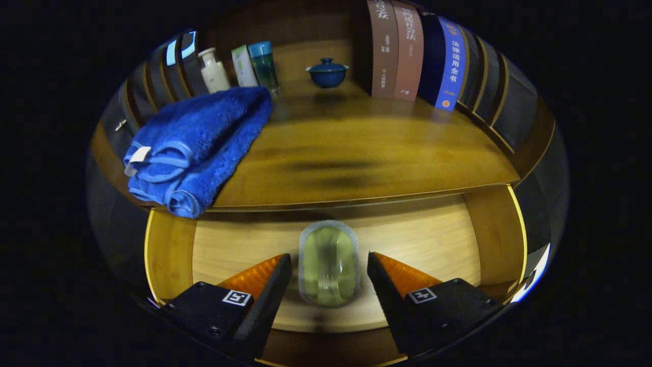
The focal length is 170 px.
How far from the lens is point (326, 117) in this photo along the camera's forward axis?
0.589ft

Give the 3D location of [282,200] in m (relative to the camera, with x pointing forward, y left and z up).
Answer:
(0.119, 0.034, -0.009)

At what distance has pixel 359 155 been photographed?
140mm

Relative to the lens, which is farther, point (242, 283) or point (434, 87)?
point (434, 87)

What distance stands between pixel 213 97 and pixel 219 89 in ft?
0.42

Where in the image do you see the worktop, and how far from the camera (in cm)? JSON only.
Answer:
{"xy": [367, 153], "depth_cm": 14.1}

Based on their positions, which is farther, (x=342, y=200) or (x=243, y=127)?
(x=243, y=127)

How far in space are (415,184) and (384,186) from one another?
0.03m

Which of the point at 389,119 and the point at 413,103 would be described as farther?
the point at 413,103

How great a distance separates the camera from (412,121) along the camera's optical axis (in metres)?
0.17

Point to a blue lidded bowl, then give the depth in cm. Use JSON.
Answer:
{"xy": [327, 72], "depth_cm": 19.4}

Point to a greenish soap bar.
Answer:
[329, 262]

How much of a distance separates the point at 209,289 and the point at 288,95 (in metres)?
0.31

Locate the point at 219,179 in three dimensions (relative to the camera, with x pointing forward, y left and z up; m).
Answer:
(0.121, 0.094, 0.011)

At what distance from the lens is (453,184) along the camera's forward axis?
0.381 feet

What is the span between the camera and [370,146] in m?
0.15

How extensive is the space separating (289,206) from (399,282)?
0.10m

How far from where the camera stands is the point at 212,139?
107mm

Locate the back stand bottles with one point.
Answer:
[214,70]

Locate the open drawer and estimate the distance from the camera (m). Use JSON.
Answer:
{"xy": [433, 239], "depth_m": 0.191}

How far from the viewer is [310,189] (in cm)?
12.3

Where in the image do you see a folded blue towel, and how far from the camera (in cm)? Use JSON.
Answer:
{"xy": [196, 145], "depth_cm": 9.3}

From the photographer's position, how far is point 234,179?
134 mm
